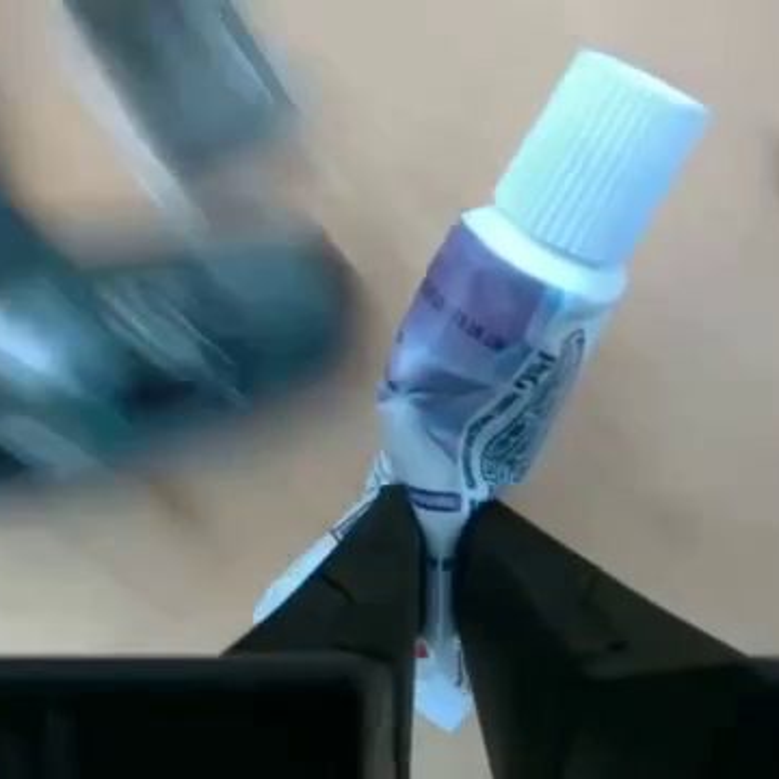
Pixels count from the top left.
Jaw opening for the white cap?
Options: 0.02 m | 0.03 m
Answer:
0.02 m
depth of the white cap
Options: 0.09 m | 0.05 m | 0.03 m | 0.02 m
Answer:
0.09 m
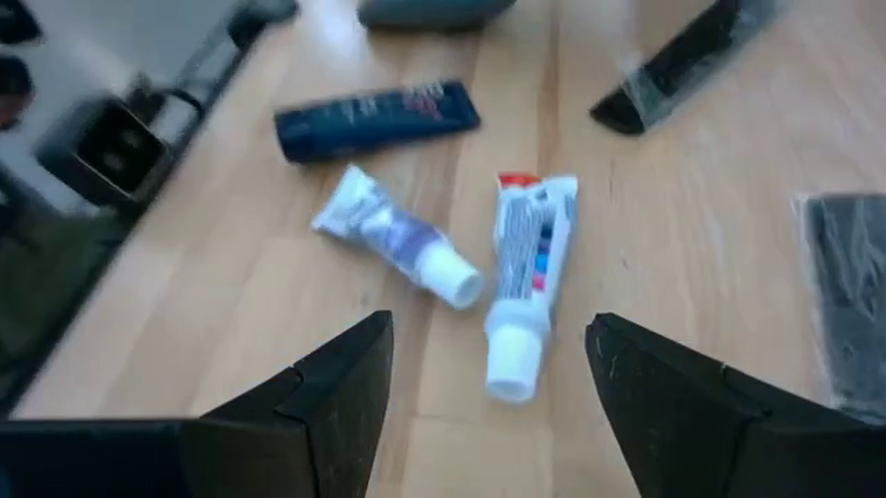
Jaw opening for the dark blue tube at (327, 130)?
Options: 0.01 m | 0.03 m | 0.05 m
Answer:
0.03 m
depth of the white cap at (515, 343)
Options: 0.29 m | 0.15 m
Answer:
0.15 m
